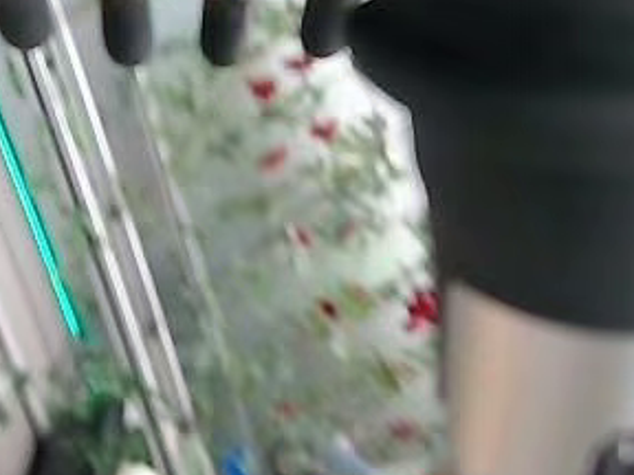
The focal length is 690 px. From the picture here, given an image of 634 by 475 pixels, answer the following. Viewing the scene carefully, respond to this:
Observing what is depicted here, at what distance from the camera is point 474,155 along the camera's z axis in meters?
0.074

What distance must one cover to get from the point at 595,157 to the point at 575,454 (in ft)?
0.198

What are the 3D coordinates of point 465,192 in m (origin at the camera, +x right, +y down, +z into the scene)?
(0.016, -0.005, 0.080)

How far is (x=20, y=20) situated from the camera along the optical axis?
152 mm

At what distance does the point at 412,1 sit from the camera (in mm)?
71

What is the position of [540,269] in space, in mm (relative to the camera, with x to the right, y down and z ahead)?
(25, 4, 81)

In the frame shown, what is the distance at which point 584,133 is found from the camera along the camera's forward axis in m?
0.067

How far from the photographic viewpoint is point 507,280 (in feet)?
0.280

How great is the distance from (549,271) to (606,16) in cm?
3.0

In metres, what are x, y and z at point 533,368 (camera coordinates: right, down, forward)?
(0.028, 0.017, 0.093)

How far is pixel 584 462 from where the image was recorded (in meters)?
0.111

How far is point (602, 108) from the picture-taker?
65mm

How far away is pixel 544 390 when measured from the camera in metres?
0.095

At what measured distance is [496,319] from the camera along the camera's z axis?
0.302 ft
